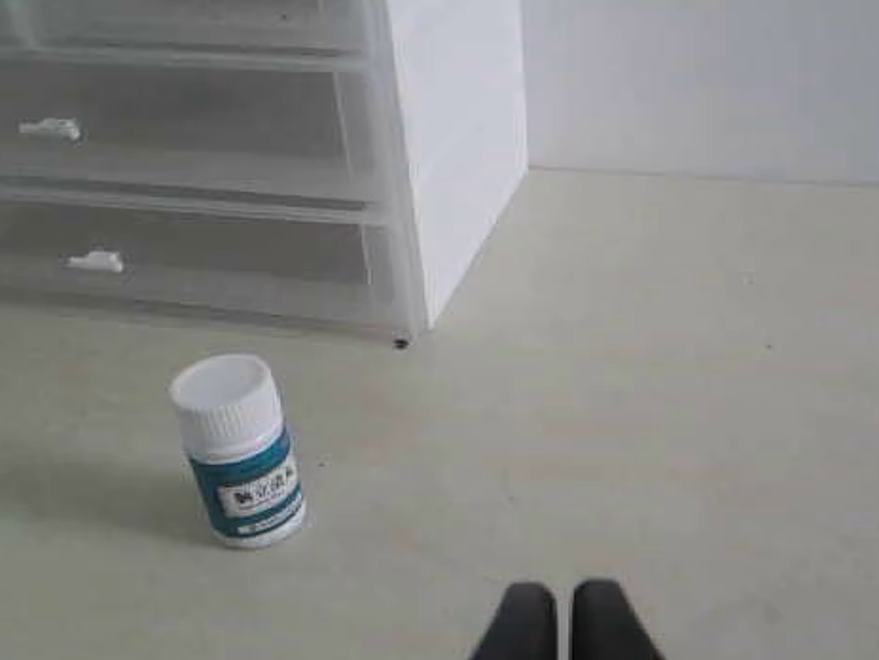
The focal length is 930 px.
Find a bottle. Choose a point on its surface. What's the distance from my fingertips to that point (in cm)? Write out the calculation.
Where the fingertips would meet: at (567, 642), depth ≈ 12.0 cm
Bottle: at (239, 454), depth ≈ 34.7 cm
Ahead = object depth − fingertip depth = 34.7 − 12.0 = 22.7 cm
Right of the fingertips ≈ -12.2 cm
Down from the fingertips ≈ -1.0 cm
Straight-line distance = √(ahead² + right² + down²) = √(22.7² + (-12.2)² + (-1.0)²) = 25.8 cm
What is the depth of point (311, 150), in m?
0.450
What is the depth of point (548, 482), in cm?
40.1
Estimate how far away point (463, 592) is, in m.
0.351
